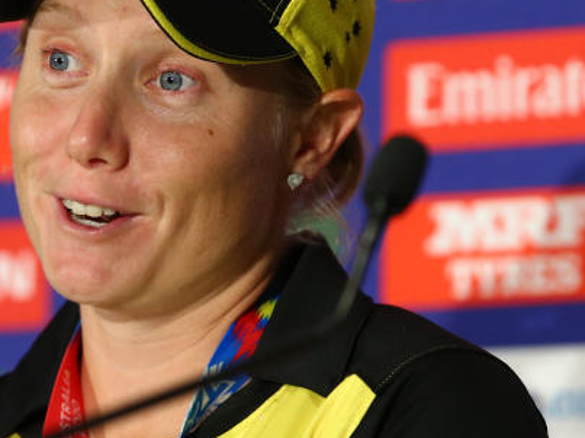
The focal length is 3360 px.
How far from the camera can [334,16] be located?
9.18ft

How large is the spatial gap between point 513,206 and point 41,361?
1270 mm

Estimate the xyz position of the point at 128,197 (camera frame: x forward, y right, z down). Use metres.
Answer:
(2.68, -0.13, -0.02)

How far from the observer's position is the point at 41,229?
2.76m

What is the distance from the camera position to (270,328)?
281 cm

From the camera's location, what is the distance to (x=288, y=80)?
9.25 feet

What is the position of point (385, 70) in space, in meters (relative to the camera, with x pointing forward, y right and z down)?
(4.39, 0.12, -0.19)

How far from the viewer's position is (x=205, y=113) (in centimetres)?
272

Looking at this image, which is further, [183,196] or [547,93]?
[547,93]

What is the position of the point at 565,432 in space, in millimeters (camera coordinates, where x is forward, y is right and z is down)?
(4138, 335, 263)

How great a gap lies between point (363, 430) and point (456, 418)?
0.08m

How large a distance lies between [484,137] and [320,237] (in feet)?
4.07

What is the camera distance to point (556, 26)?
425 centimetres

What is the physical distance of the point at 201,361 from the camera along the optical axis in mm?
2881

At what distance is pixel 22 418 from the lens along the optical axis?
9.73ft

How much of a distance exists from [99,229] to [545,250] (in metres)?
1.56

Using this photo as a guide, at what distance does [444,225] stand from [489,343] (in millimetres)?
169

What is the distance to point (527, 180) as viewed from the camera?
4228mm

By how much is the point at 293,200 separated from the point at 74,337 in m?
0.27

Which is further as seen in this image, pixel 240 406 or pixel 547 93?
pixel 547 93
